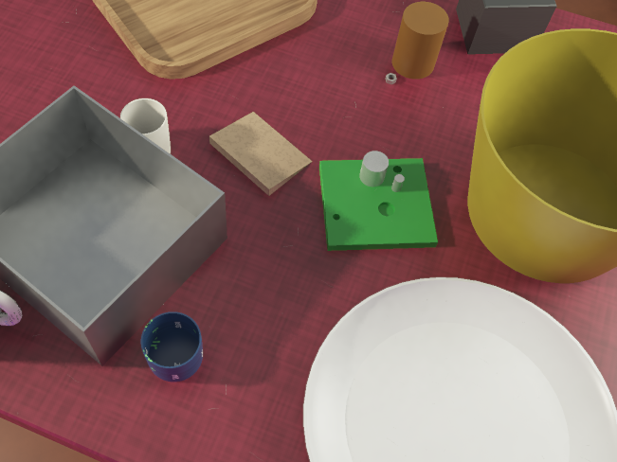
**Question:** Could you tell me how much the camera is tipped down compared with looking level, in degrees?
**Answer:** 60

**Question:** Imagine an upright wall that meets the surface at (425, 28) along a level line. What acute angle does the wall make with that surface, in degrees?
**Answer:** 89

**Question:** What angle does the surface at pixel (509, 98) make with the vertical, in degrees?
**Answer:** 11

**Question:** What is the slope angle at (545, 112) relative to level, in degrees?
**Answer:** 79

